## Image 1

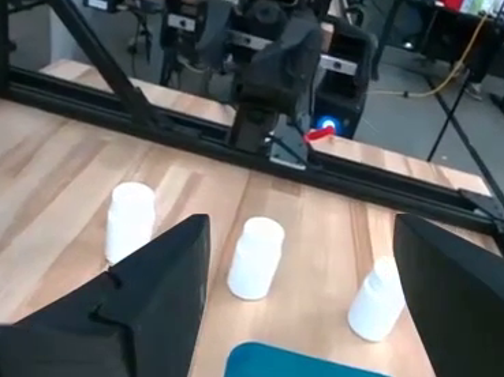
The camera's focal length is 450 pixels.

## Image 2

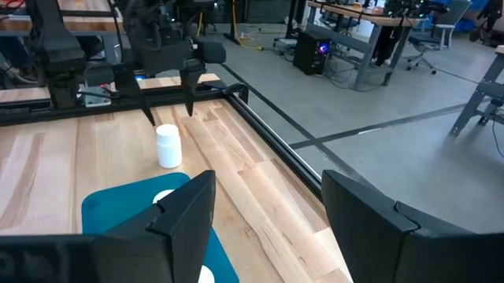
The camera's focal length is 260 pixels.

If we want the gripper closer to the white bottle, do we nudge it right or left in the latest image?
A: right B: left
B

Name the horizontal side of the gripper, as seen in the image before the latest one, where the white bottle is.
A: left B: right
B

